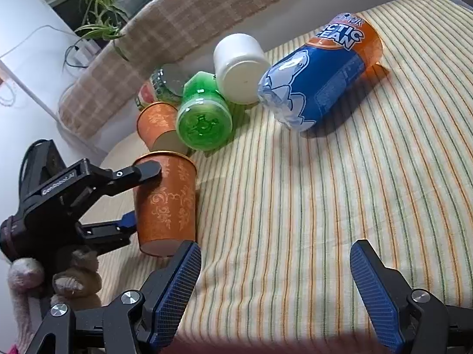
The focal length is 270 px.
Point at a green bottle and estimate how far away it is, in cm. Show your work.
Location: (205, 122)
Opposite edges: (176, 122), (226, 102)
Span in pixels = √((226 - 176)² + (122 - 102)²) = 54 px
True span ≈ 6.0 cm
Distance = focal length · true span / span in pixels = 270 · 6.0 / 54 = 30.0 cm
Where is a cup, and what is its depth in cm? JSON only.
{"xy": [164, 204], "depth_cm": 21.5}
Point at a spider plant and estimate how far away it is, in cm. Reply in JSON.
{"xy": [104, 19], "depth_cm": 35.6}
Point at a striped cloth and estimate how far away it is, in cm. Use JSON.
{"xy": [459, 157], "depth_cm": 15.4}
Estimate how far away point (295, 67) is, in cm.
21.0
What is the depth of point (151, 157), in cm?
23.1
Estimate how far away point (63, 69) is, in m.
0.572
